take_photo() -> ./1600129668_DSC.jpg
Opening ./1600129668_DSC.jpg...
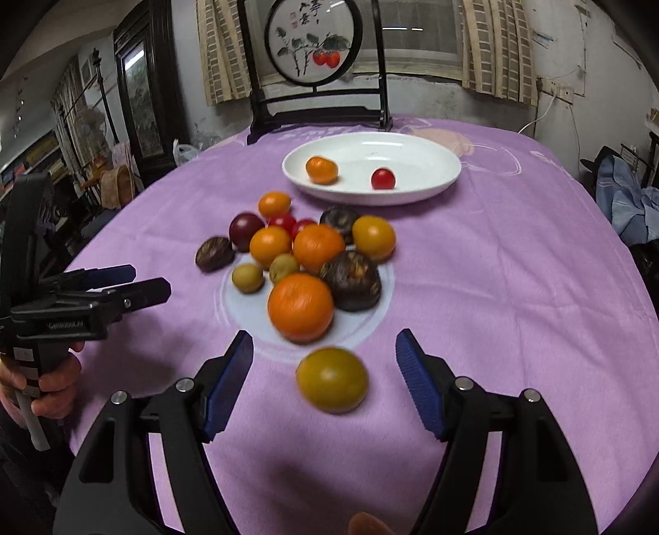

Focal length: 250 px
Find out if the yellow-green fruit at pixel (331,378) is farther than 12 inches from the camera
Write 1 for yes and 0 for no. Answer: 0
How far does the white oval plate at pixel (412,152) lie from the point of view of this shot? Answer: 15.0 inches
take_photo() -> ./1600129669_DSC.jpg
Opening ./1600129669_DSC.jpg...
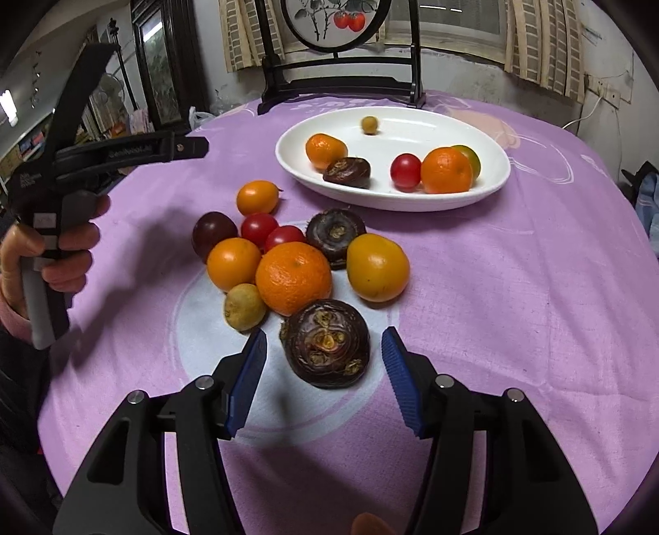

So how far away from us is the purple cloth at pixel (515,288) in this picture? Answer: 5.5 inches
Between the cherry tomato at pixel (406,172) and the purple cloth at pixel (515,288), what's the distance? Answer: 5.0 inches
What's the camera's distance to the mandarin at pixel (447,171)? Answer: 6.7 inches
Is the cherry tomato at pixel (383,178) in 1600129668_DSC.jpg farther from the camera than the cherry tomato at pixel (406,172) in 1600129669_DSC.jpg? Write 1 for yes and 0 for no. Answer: 1
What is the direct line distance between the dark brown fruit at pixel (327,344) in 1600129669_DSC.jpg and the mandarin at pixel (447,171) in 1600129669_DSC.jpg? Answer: 6.1 inches
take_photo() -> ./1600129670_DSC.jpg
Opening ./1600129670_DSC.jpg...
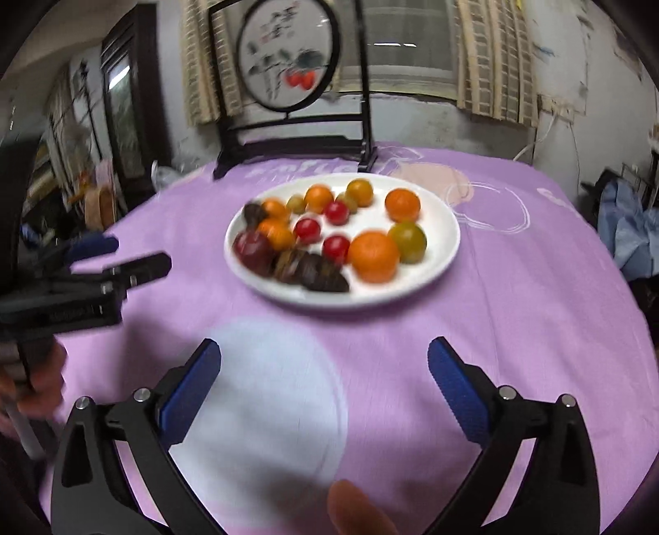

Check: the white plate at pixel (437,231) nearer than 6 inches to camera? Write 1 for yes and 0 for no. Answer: 0
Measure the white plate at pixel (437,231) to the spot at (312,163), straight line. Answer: 13.1 inches
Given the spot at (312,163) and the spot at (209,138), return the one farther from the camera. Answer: The spot at (209,138)
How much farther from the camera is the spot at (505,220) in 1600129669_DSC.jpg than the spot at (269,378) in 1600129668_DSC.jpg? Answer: 1.1 inches
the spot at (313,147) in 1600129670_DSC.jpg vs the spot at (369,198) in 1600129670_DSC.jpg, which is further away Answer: The spot at (313,147) in 1600129670_DSC.jpg
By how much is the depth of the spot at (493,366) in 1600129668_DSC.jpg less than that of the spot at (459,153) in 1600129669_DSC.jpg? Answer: 1.5 inches
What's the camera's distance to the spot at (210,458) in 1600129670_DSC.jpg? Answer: 4.8 inches
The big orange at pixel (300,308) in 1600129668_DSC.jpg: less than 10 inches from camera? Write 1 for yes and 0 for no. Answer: 1
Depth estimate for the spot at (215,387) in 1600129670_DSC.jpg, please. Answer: 6.6 inches
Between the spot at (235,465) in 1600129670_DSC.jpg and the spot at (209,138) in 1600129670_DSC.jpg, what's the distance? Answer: 61.7 inches
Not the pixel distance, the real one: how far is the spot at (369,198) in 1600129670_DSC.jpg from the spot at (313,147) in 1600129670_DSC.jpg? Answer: 9.9 inches
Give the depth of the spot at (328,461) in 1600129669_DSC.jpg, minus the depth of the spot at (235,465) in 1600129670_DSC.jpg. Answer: -0.9 inches
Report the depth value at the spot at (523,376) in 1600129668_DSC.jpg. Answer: 4.8 inches
